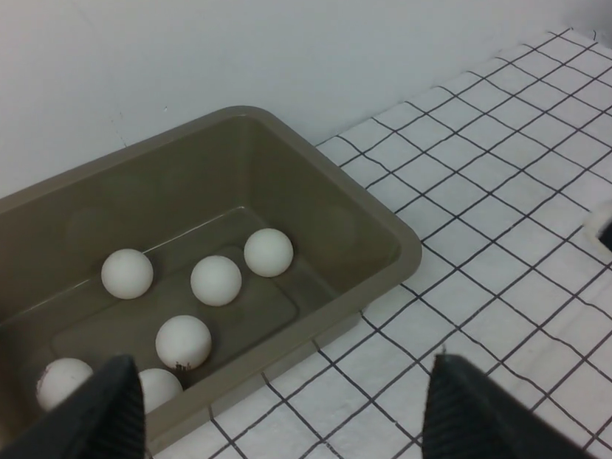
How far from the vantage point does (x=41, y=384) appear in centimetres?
43.7

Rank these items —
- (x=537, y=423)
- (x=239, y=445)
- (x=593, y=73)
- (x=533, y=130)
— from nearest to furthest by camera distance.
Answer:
(x=537, y=423)
(x=239, y=445)
(x=533, y=130)
(x=593, y=73)

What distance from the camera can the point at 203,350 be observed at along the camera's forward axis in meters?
0.472

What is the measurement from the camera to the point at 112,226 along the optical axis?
531mm

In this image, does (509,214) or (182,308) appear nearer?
(182,308)

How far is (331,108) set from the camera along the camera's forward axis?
2.152ft

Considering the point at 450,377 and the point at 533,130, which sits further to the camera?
the point at 533,130

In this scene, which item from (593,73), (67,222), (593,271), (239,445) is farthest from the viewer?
(593,73)

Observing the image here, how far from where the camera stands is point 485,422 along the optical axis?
0.091m

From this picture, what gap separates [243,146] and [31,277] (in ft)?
0.663

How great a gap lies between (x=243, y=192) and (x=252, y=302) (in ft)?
0.373

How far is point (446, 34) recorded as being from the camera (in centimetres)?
70.4

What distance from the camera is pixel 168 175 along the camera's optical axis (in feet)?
1.771

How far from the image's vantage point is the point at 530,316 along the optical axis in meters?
0.533

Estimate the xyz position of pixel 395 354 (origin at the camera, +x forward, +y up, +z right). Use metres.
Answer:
(0.504, -0.094, 0.067)

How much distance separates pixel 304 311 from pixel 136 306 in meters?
0.134

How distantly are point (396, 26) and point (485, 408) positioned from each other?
595 millimetres

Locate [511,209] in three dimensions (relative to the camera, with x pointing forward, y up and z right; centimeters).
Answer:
(61.6, 1.8, 18.5)

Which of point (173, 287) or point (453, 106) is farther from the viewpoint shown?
point (453, 106)

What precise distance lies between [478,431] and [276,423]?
386 mm

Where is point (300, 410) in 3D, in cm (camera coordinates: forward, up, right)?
(46.9, -12.8, -0.4)

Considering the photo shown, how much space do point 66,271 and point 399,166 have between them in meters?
0.324

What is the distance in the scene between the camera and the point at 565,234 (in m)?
0.595
